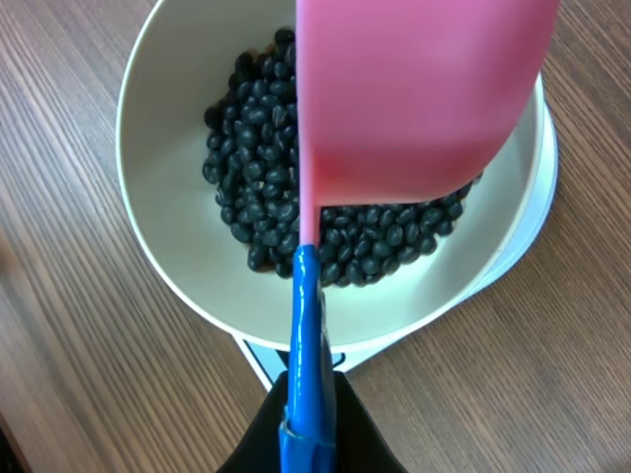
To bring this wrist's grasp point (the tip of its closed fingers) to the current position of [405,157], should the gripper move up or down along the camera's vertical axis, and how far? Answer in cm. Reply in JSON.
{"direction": "up", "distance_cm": 5.1}

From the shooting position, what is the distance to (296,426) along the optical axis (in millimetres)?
62

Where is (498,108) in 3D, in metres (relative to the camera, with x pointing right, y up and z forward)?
(0.035, 0.025, 0.081)

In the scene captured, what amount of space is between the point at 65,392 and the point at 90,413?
0.03 meters

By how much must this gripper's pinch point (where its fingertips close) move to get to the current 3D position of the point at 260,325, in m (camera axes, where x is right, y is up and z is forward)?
(-0.023, -0.003, 0.088)

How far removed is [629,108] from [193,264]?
23.0 cm

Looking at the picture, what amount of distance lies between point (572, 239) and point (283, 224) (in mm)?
154

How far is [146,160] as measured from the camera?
7.80 inches

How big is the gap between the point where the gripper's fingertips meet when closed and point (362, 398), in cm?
18.8

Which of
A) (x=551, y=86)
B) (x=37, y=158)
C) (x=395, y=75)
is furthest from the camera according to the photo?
(x=37, y=158)

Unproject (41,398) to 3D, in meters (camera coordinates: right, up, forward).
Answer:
(-0.231, -0.137, 0.356)

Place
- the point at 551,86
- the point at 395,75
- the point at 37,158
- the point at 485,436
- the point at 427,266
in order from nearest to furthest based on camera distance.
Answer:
1. the point at 395,75
2. the point at 427,266
3. the point at 551,86
4. the point at 485,436
5. the point at 37,158

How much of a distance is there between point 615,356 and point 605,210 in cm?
7.7

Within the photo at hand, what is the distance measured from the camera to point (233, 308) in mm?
190

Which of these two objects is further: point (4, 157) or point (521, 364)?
point (4, 157)

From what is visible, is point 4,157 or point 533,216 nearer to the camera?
point 533,216

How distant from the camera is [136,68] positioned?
182 mm

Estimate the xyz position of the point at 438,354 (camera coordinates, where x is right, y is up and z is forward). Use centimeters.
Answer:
(7.3, -6.9, 25.1)

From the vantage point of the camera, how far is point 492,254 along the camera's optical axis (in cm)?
14.4

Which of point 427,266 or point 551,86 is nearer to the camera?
point 427,266

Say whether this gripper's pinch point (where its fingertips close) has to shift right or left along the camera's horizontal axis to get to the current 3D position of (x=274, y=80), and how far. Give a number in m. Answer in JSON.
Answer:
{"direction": "left", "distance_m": 0.020}

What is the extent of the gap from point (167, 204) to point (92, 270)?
16.5cm

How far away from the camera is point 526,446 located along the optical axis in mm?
240

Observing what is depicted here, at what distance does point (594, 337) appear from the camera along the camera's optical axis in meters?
0.23

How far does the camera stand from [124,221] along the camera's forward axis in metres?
0.32

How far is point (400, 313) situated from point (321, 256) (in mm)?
50

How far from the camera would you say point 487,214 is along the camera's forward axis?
0.17 m
